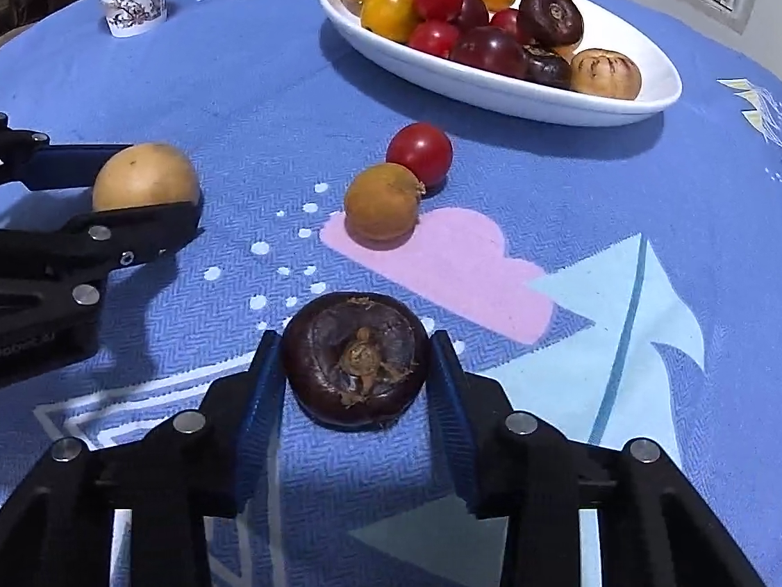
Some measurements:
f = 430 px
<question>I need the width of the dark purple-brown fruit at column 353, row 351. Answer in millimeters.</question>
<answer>About 39 mm.</answer>
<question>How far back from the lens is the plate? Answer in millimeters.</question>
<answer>About 179 mm.</answer>
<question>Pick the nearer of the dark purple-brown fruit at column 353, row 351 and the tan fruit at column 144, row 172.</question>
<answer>The dark purple-brown fruit is nearer the lens.</answer>
